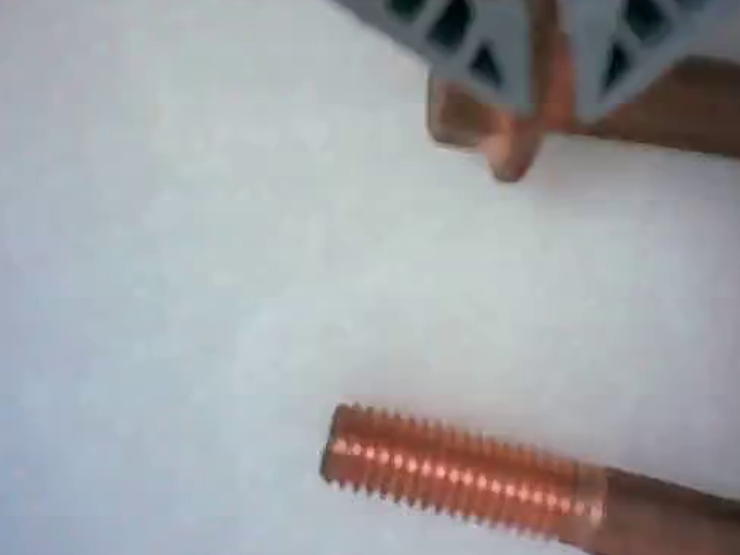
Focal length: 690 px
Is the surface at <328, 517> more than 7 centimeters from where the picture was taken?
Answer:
yes
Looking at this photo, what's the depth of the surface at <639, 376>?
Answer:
~15.9 centimeters
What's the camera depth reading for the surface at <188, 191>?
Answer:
~16.1 centimeters
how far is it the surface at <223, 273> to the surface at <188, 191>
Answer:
~2.2 centimeters
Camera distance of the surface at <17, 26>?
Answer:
~16.5 centimeters
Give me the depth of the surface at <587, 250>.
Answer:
~16.3 centimeters
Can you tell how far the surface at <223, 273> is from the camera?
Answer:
~15.9 centimeters
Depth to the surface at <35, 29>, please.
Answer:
~16.5 centimeters
